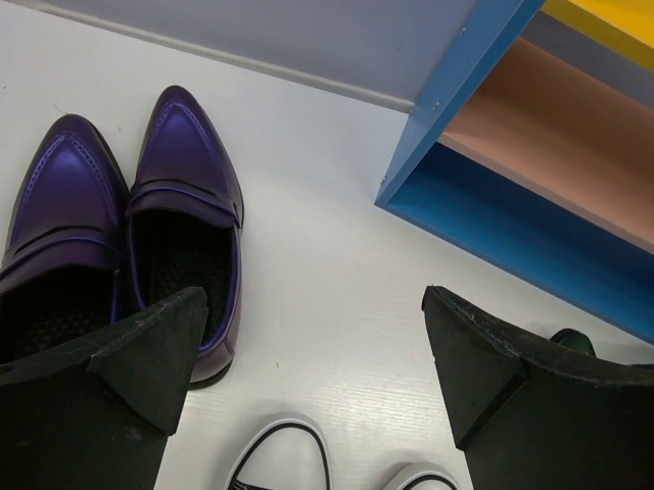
After a vertical flip (top swapped with bottom), which half of the image would the purple shoe near (185, 209) be in, right or left? -> left
Suppose you stand behind the camera facing the same way. Which shoulder, left or right, is the purple shoe near (185, 209) closer to? -> left
